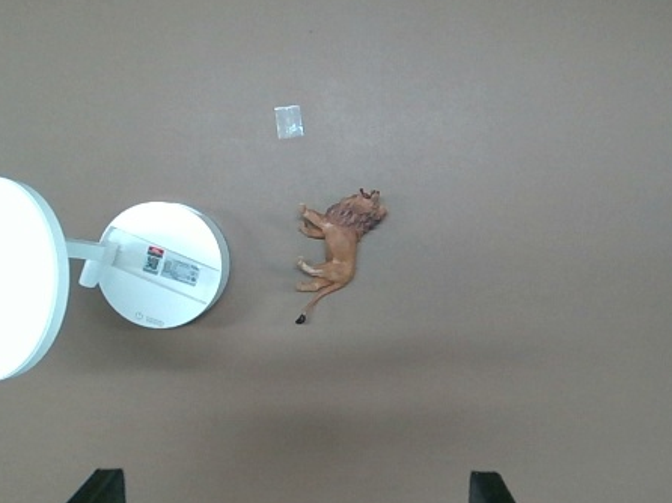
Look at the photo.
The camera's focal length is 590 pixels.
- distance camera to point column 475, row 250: 22 inches
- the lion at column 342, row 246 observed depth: 21 inches
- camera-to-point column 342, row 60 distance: 22 inches
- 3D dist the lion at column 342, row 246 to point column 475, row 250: 5 inches
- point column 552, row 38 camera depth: 22 inches
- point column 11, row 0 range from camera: 22 inches
